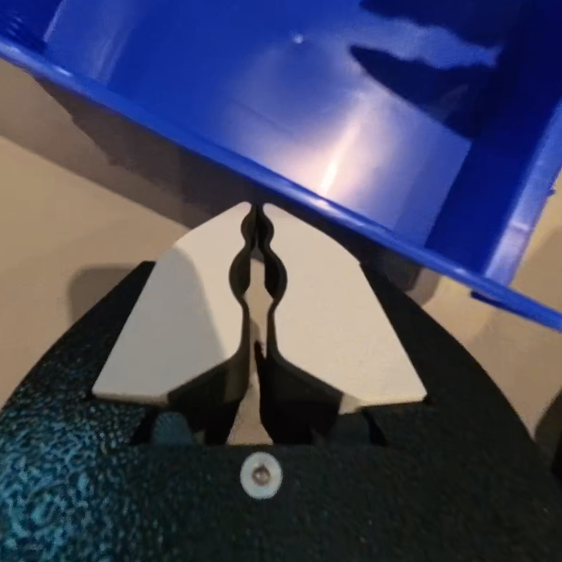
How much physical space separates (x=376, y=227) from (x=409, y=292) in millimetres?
120

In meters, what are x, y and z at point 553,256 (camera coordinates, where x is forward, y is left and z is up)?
(0.237, -0.173, 0.018)

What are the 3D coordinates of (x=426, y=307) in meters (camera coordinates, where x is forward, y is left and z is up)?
(0.231, -0.090, -0.014)

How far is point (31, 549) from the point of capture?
0.05 m

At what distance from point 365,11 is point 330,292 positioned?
0.670 ft

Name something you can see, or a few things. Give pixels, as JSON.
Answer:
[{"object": "bin", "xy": [156, 108]}]

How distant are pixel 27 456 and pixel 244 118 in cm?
18.9

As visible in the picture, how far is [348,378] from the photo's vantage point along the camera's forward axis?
2.81 inches

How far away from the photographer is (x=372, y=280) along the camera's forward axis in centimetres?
9.4

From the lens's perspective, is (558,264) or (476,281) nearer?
(476,281)

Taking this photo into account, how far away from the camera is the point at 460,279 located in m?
0.13

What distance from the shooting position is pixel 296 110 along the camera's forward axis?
20.1 centimetres

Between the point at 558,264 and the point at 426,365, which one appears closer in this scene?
the point at 426,365

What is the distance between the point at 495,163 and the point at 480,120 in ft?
0.15

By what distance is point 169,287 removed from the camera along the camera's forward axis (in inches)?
3.43

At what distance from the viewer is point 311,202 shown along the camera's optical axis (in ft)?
0.38

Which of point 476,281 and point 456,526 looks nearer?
point 456,526

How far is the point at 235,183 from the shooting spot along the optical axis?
20.5 centimetres
